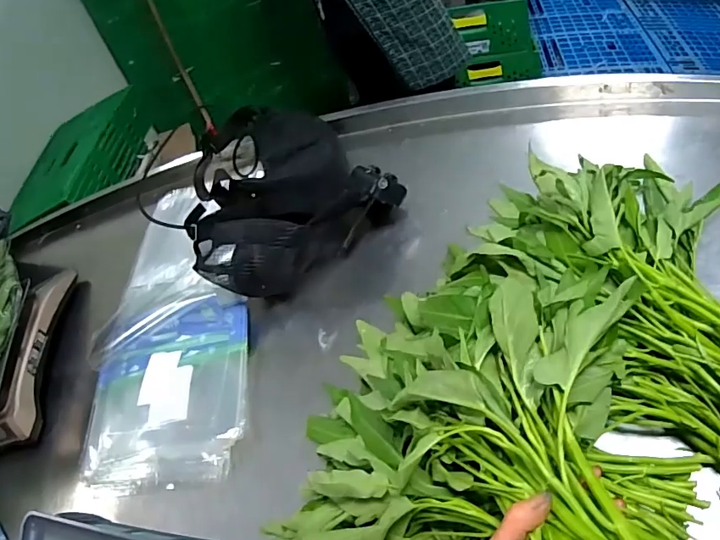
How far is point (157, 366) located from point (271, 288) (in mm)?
196

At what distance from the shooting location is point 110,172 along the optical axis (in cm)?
139.6

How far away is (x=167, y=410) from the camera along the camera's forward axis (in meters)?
0.622

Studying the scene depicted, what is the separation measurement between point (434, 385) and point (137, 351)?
0.530 metres

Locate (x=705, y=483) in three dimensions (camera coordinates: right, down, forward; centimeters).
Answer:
(30.3, 18.3, 35.8)

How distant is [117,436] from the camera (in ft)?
2.110

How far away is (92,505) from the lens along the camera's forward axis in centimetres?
57.7

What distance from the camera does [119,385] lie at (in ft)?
2.281

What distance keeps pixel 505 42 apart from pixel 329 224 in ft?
4.104

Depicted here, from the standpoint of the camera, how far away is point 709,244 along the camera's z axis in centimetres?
52.0

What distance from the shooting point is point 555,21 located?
2080 mm

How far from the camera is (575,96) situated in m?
0.719

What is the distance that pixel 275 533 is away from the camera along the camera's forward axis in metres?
0.485

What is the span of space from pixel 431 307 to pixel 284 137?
0.419 meters

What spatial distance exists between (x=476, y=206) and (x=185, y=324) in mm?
417

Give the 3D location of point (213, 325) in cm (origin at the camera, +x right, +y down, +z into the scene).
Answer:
(-19.7, 6.6, 67.3)

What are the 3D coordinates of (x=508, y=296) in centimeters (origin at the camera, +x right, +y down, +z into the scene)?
(11.7, 2.0, 40.0)
